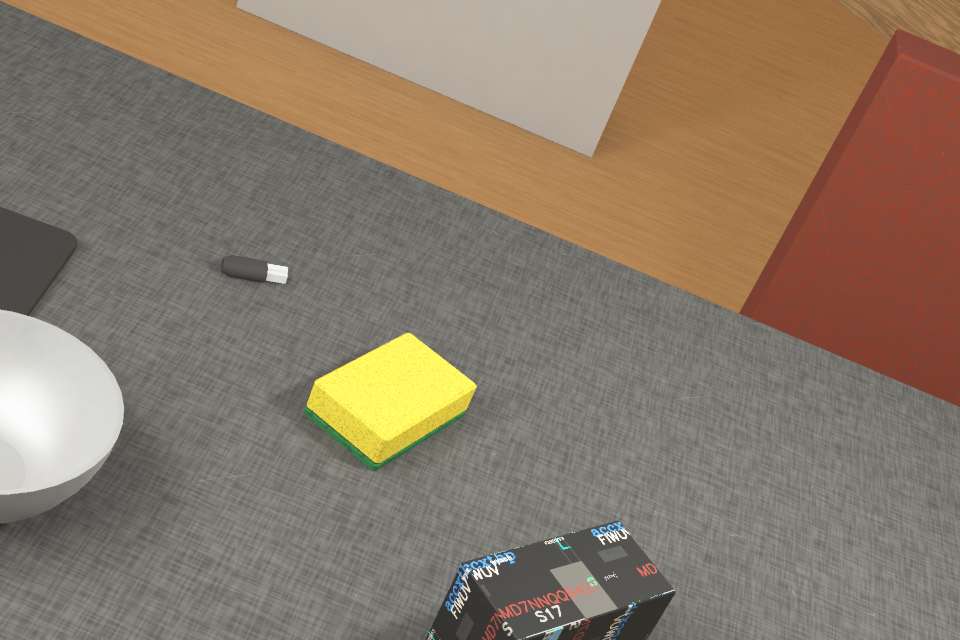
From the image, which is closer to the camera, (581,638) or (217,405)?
(581,638)

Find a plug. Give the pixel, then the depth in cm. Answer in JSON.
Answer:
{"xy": [253, 269], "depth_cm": 103.4}

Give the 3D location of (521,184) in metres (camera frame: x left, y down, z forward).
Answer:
(-0.084, -0.275, 2.963)

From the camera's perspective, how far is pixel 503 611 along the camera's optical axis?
77.6 centimetres

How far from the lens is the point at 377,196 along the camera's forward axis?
1185 millimetres

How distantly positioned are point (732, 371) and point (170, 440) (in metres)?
0.472

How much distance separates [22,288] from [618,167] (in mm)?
2319

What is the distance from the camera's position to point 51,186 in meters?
1.050

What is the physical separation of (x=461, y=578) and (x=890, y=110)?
1134mm

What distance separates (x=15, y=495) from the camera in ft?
2.426

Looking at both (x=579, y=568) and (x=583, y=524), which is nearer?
(x=579, y=568)

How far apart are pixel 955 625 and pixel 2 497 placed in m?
0.637

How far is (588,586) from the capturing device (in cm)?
81.2

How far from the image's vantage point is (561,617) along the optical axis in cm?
78.6

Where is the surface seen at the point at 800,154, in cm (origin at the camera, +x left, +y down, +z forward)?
(-77.4, -39.9, 352.8)

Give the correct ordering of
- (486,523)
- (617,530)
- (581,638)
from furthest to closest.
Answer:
(486,523) > (617,530) > (581,638)

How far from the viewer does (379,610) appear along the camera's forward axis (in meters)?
0.839

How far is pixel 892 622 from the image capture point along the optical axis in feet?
3.223
